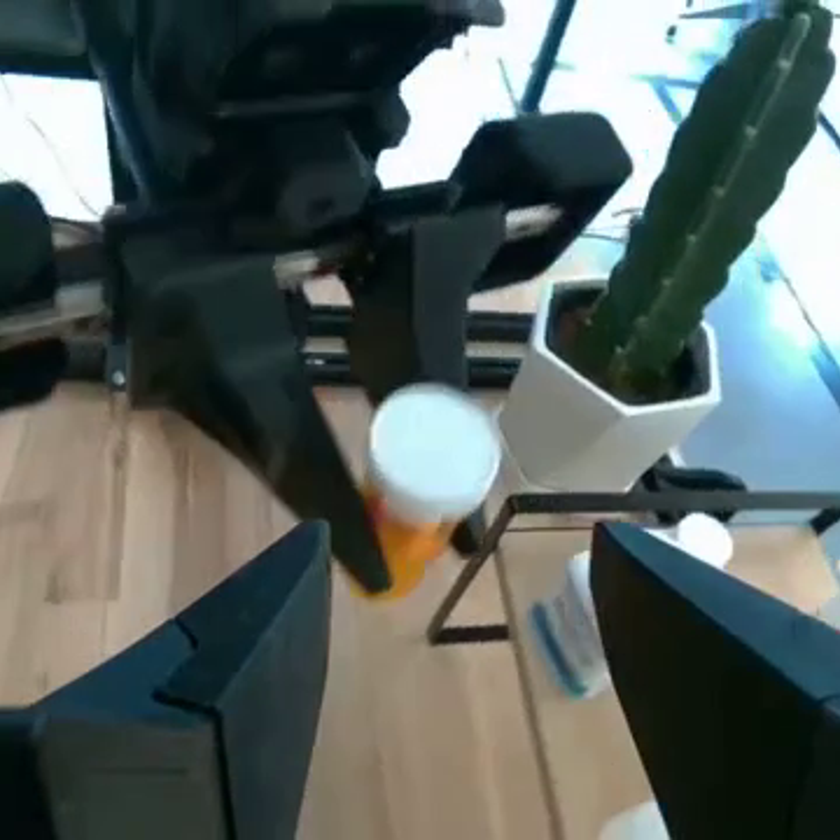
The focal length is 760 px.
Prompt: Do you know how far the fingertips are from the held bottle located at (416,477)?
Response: Approximately 3.1 centimeters

